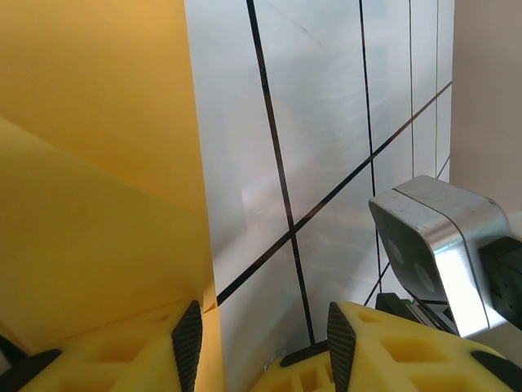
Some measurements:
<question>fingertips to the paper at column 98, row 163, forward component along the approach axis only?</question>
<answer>0.9 cm.</answer>
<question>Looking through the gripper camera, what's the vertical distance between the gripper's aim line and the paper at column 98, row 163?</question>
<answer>Up by 4.3 cm.</answer>
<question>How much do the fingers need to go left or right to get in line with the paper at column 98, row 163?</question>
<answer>Left by 4.3 cm.</answer>
